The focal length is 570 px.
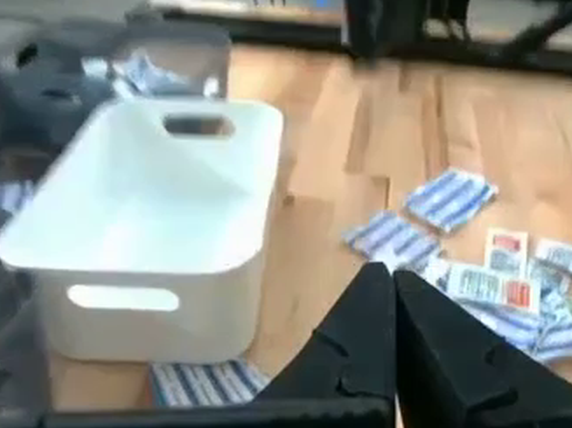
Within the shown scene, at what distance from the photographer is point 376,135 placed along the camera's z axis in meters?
0.622

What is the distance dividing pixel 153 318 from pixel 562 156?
1.543ft

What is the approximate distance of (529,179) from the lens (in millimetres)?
553

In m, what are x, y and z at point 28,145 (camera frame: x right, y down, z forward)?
(-0.245, -0.066, 0.570)

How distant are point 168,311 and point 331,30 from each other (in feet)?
2.022

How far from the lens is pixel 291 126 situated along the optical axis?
0.632m

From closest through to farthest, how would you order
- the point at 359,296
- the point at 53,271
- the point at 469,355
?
1. the point at 469,355
2. the point at 359,296
3. the point at 53,271

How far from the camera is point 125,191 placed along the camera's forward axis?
1.656 feet

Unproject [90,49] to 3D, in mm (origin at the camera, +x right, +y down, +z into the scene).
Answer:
(-218, -185, 654)

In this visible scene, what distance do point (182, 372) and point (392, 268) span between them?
17.8 cm

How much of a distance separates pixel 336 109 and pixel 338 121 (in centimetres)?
3.1

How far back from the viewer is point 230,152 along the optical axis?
50.8cm

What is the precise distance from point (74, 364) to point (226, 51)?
36.0cm

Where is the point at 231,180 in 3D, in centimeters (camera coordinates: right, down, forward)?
(-4.7, -3.0, 51.6)

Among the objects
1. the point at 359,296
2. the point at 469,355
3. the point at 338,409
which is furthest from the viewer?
the point at 359,296

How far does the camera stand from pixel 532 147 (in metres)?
0.606

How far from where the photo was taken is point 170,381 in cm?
34.7

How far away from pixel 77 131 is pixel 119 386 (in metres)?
0.277

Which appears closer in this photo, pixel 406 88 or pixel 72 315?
pixel 72 315

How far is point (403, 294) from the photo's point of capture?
92mm

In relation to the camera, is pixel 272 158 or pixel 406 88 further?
pixel 406 88

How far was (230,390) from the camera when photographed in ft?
1.111

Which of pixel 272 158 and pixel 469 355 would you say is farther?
pixel 272 158
